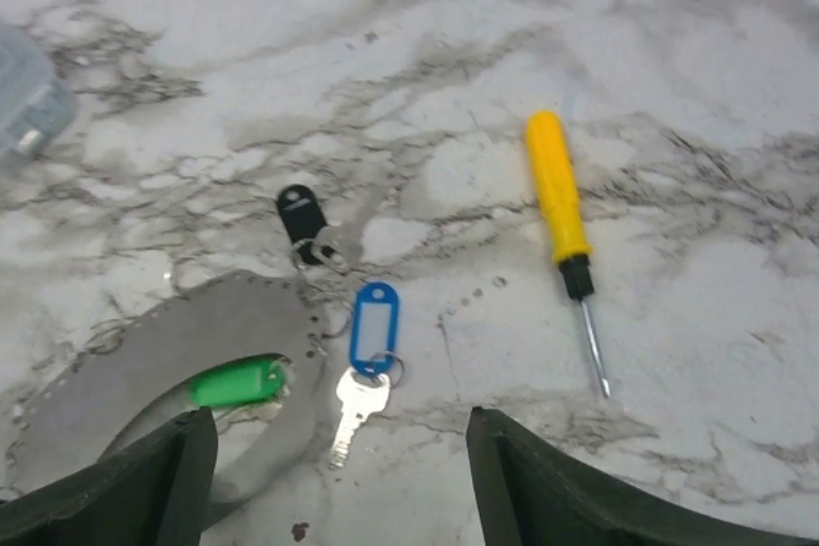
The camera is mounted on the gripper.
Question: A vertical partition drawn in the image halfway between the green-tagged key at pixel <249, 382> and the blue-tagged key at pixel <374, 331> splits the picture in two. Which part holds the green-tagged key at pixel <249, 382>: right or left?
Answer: left

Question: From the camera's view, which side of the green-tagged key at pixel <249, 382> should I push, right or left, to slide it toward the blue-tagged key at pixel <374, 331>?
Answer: left

